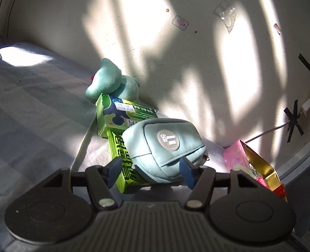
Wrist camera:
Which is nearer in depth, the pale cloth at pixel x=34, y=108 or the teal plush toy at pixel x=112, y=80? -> The pale cloth.
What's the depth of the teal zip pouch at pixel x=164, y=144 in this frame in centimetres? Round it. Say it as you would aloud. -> Twenty centimetres.
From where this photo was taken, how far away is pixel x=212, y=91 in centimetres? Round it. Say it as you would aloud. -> Thirty-five centimetres.
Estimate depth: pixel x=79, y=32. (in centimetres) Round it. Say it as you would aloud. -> Twenty-eight centimetres.
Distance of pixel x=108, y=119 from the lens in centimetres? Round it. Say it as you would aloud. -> Twenty-two centimetres.
